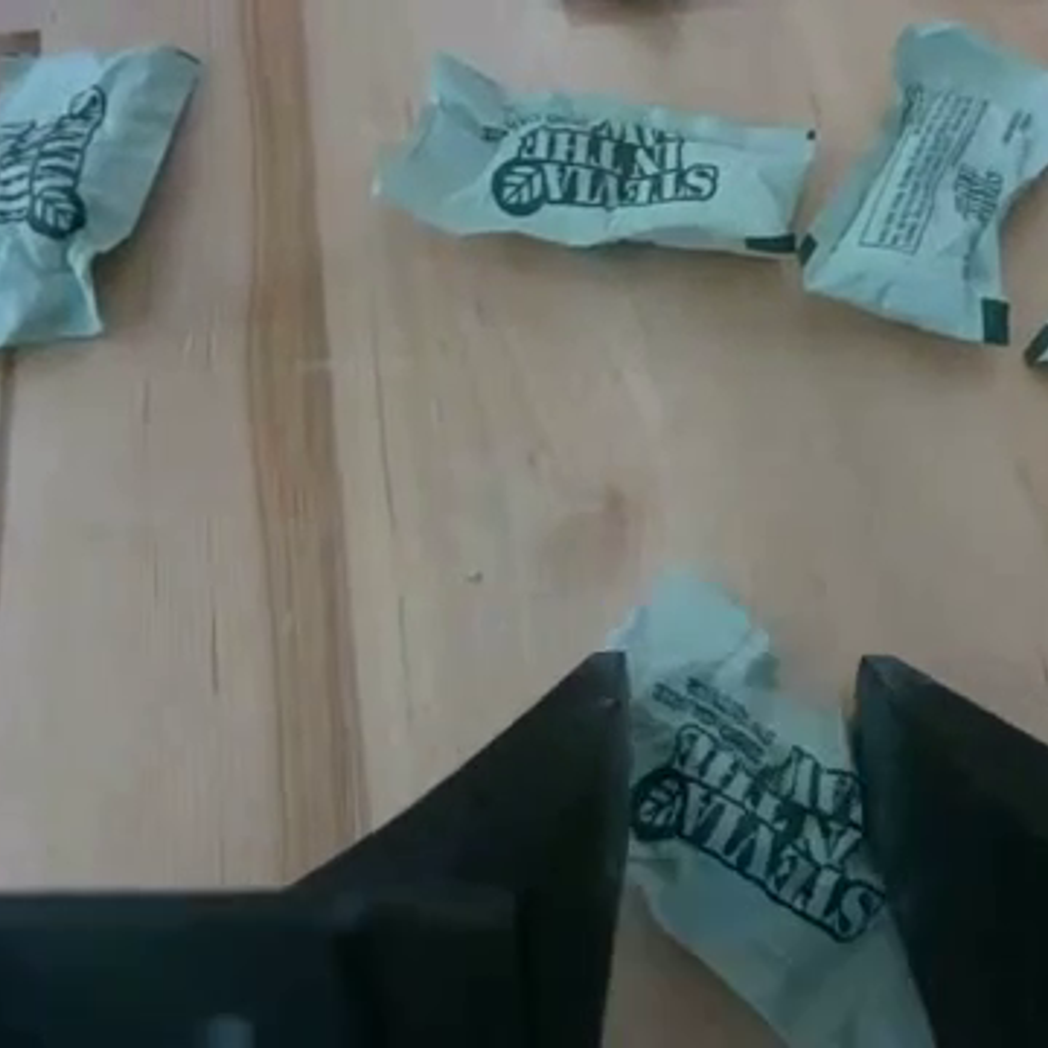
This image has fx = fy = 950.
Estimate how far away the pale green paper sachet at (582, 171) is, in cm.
13.9
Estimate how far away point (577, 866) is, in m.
0.072
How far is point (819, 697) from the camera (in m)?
0.112
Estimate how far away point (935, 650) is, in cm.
11.4
